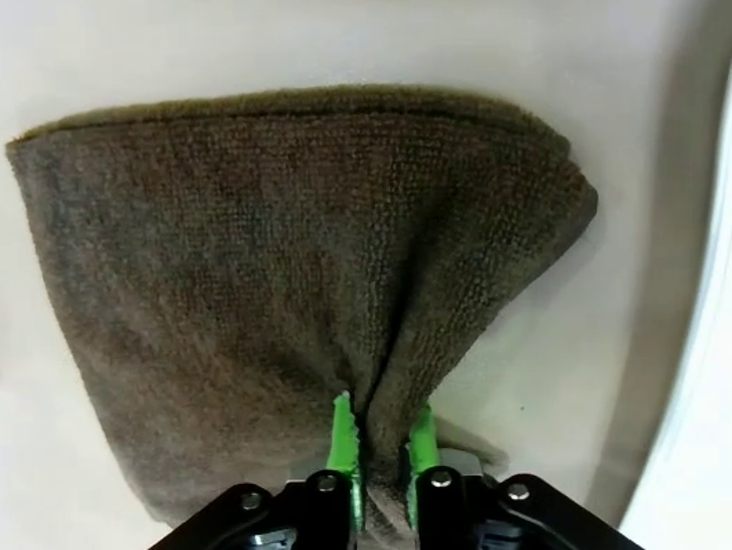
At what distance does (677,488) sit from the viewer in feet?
0.552

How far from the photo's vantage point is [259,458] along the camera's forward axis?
0.165m

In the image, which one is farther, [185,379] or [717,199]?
[185,379]

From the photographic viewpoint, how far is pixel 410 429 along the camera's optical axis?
13.0 centimetres

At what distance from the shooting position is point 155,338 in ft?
0.486

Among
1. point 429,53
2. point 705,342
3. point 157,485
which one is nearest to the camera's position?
point 429,53

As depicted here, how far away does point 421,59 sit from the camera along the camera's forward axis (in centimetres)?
11.3

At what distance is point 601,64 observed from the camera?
4.23 inches

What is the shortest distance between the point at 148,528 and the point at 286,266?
0.181 m

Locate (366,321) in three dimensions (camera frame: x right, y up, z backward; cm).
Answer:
(0.0, -1.2, -13.3)

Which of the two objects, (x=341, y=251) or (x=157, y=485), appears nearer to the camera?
(x=341, y=251)

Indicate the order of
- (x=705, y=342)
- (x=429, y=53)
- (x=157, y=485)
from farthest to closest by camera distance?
(x=157, y=485)
(x=705, y=342)
(x=429, y=53)

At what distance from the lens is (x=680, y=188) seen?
118 mm

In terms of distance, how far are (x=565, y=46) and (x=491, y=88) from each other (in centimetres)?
2.2

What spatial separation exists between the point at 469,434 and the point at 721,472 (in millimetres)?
119

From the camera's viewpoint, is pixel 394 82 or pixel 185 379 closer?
pixel 394 82

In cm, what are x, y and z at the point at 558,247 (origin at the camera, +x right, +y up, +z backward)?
(5.0, 0.7, -12.3)

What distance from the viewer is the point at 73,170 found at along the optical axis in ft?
0.422

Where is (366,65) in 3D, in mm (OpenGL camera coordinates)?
(0, 51, -115)

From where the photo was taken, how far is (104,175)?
0.128m

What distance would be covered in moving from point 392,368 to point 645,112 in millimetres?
96

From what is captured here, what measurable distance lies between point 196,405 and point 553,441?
123 mm

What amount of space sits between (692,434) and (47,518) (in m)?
0.339
